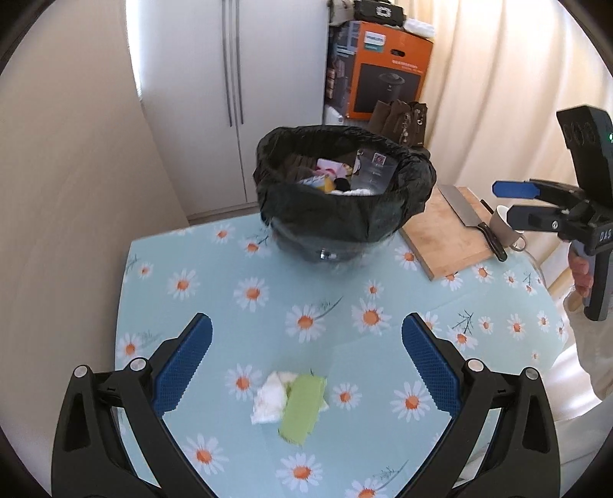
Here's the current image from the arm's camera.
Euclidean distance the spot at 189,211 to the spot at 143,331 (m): 1.327
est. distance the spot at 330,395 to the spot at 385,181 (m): 0.337
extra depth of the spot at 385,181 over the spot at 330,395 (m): 0.080
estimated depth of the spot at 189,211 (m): 1.464
